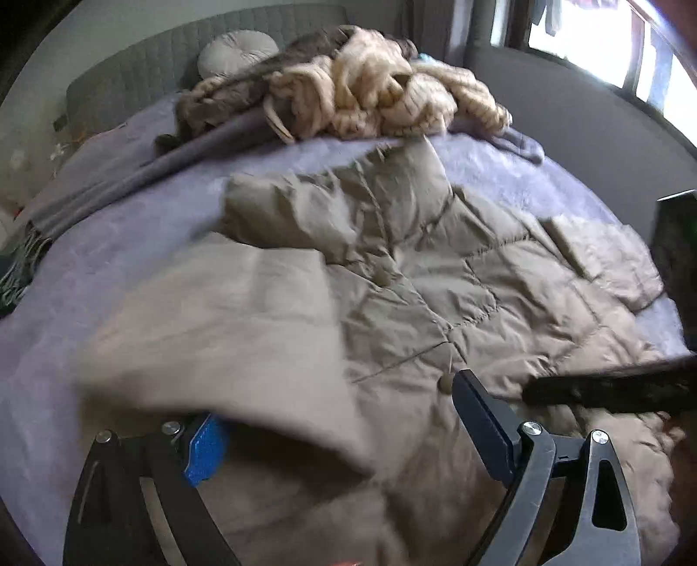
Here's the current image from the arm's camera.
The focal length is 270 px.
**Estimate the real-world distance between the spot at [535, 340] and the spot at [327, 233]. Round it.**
19 cm

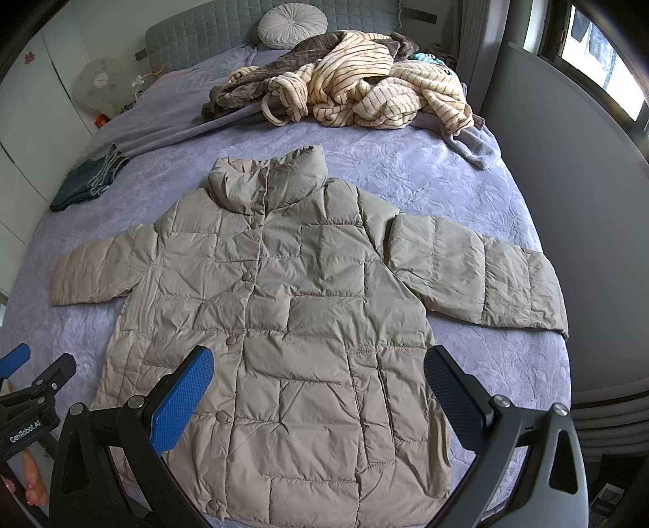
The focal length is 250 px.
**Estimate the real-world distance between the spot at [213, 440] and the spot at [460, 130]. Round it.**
80 cm

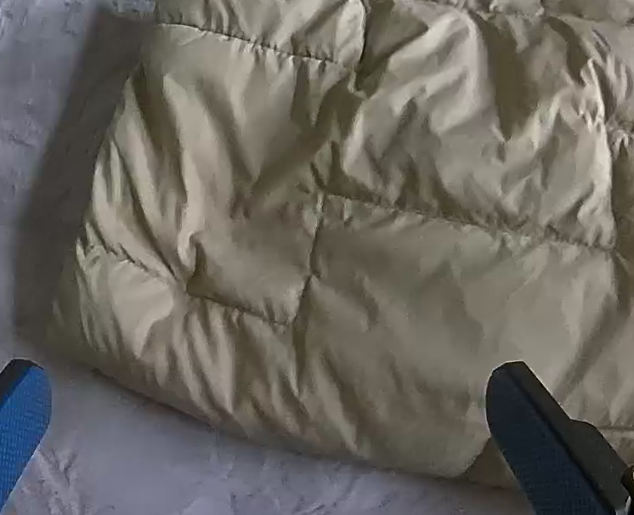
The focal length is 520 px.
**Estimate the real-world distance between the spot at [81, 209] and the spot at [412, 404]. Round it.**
19 cm

